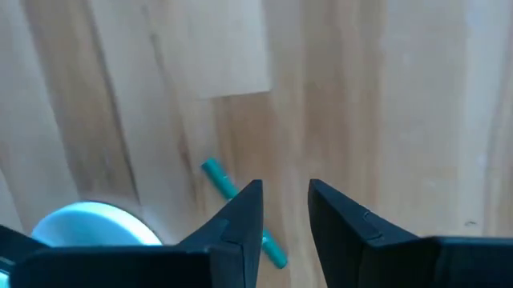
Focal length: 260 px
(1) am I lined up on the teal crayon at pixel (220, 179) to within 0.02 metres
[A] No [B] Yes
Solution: A
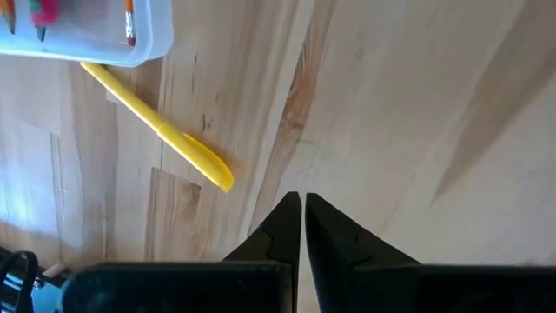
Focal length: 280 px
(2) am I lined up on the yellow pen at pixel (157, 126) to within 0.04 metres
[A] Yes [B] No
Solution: B
